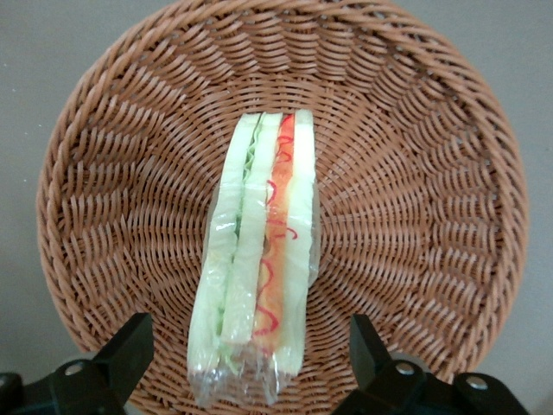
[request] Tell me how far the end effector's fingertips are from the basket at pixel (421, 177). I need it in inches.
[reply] Estimated at 6.1 inches.
